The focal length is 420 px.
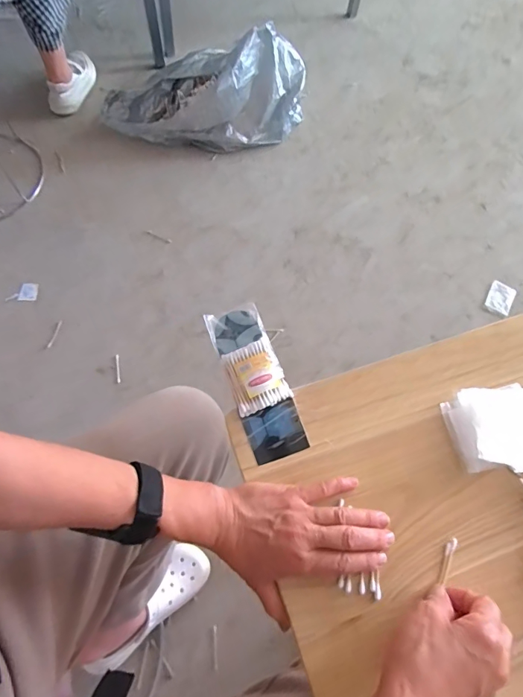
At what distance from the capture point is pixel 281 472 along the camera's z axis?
442mm

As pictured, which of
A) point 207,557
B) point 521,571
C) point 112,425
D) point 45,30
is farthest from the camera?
point 45,30

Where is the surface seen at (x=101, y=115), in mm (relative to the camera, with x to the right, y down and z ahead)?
(-485, -706, 1276)

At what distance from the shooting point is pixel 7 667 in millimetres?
345

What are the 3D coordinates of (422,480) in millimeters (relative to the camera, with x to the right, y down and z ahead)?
(170, 140, 446)

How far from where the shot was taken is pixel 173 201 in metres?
1.188

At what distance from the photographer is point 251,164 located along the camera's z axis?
50.15 inches

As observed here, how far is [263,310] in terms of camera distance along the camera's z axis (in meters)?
1.086

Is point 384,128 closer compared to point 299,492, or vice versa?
point 299,492

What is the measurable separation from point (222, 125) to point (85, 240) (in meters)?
0.524

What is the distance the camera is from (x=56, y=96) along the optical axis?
127.3 centimetres

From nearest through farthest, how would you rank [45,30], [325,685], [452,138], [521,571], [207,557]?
[325,685], [521,571], [207,557], [45,30], [452,138]

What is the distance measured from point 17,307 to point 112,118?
656 millimetres

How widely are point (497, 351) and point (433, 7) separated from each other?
170.9 centimetres

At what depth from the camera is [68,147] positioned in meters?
1.247

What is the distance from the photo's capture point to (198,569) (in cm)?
80.6

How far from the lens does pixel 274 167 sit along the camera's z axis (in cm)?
127.2

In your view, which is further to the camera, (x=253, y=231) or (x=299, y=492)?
(x=253, y=231)

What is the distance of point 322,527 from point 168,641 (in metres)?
0.614

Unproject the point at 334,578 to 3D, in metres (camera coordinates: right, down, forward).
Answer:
(0.070, 0.221, 0.402)

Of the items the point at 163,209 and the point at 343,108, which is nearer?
the point at 163,209

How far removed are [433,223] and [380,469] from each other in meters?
1.007

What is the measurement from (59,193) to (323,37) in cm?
110.0
